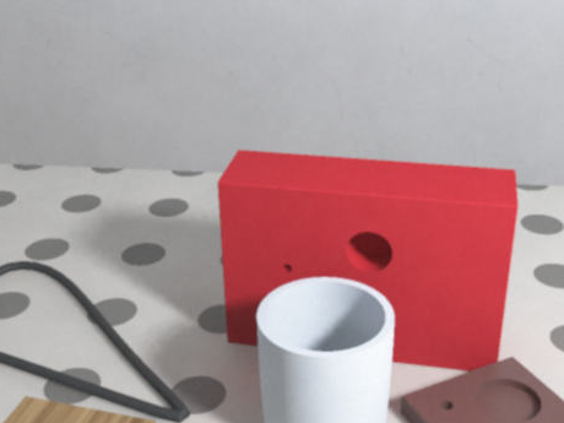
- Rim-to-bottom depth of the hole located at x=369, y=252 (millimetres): 16
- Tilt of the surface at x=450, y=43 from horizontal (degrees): 90
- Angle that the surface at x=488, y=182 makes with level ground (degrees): 0
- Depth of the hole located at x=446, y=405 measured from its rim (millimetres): 4
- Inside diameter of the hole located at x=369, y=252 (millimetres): 21
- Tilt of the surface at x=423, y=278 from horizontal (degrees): 90
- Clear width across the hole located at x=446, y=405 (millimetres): 6
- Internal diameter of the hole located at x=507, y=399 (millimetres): 28
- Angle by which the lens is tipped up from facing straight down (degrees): 62
